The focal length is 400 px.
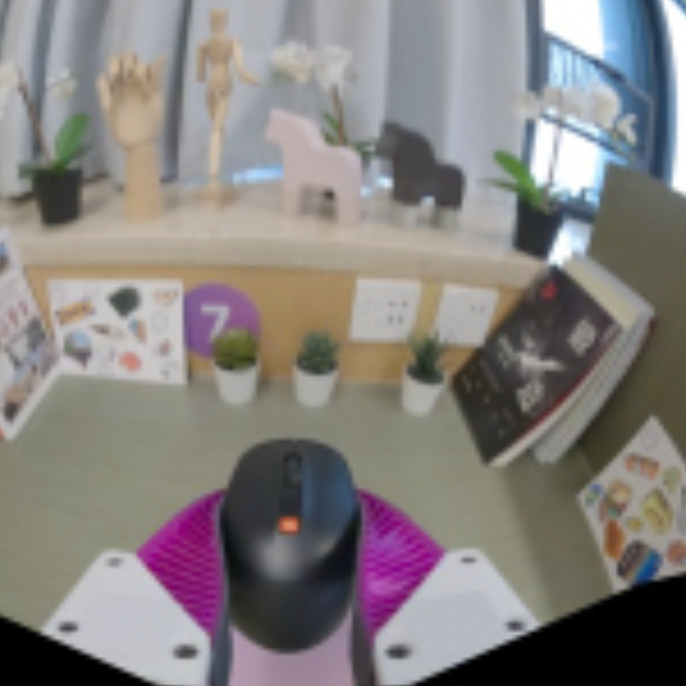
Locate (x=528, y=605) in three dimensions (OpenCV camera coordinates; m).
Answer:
(0.206, 0.270, 0.312)

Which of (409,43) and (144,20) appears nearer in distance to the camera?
(144,20)

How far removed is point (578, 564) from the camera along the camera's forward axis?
35.1cm

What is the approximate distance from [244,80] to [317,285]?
0.326 metres

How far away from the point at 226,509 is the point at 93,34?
1.017m

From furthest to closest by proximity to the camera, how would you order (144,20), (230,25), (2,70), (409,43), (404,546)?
(409,43)
(230,25)
(144,20)
(2,70)
(404,546)

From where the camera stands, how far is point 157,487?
38.9cm

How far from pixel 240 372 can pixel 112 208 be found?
0.361 m

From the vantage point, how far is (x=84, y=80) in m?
0.604

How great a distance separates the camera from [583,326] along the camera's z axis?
0.425 m

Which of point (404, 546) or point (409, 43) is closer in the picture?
point (404, 546)

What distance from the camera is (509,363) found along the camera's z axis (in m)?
0.519

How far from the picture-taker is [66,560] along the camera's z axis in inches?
11.00

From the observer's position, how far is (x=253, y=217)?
53.7 centimetres

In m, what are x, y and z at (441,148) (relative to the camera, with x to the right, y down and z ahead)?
(0.220, -0.404, 0.757)

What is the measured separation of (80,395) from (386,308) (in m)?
0.448

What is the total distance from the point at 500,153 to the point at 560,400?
1.177 feet

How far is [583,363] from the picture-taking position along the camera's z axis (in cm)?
41.0

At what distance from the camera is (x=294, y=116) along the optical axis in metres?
0.482

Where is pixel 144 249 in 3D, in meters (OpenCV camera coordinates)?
(-0.248, -0.120, 0.452)

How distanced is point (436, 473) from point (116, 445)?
15.58 inches

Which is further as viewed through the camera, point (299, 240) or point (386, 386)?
point (386, 386)

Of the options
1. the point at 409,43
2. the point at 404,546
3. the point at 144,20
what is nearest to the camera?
the point at 404,546
